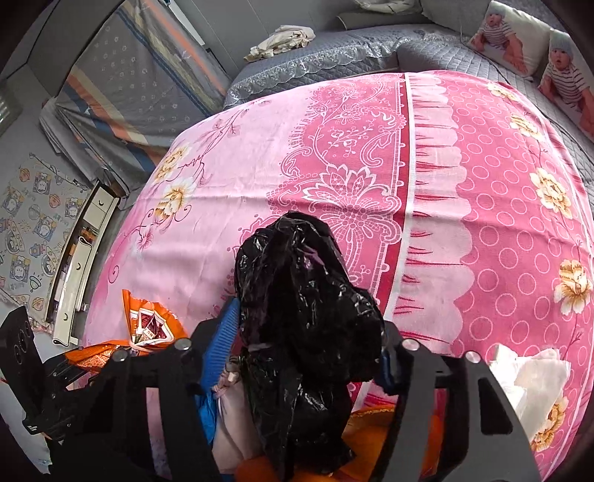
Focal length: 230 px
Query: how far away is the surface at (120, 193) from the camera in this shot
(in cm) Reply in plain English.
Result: The surface at (120, 193) lies at roughly 217.7 cm from the camera.
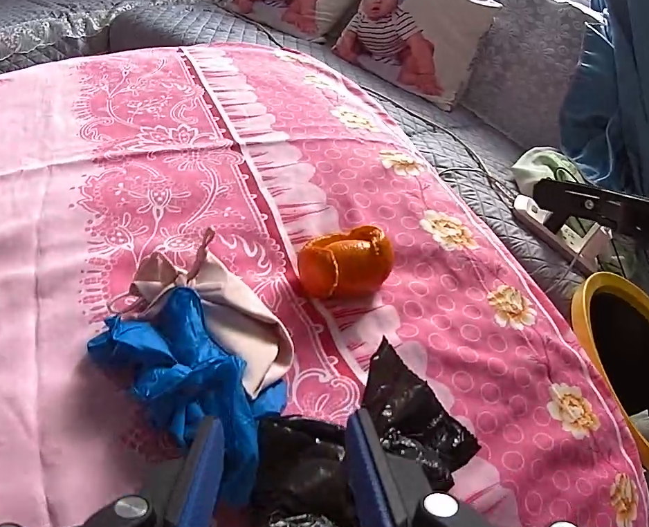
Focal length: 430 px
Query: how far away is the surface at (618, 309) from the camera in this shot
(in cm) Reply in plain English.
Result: The surface at (618, 309) lies at roughly 48.7 cm from the camera.
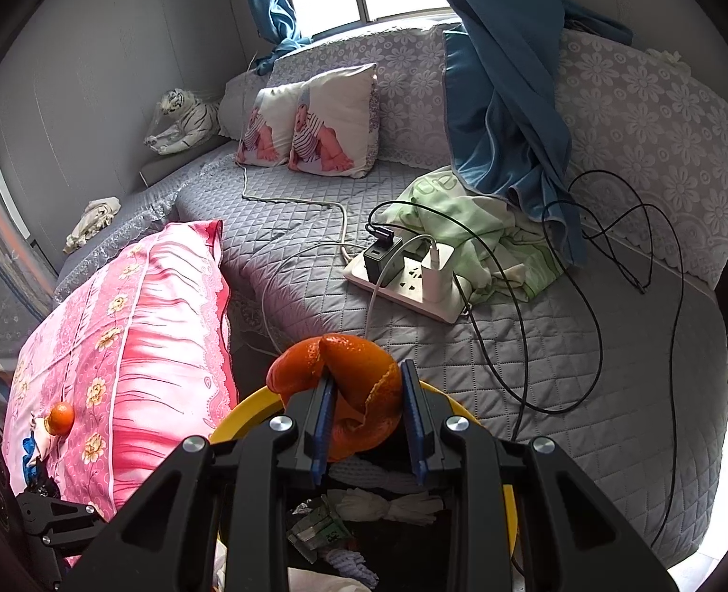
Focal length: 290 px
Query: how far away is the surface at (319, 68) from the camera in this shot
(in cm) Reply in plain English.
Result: The surface at (319, 68) lies at roughly 93.5 cm from the camera.
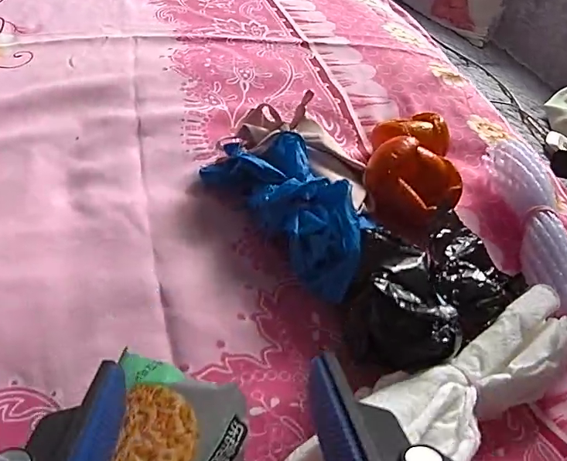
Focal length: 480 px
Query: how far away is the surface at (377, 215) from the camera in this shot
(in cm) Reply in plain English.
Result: The surface at (377, 215) lies at roughly 28.3 cm from the camera.
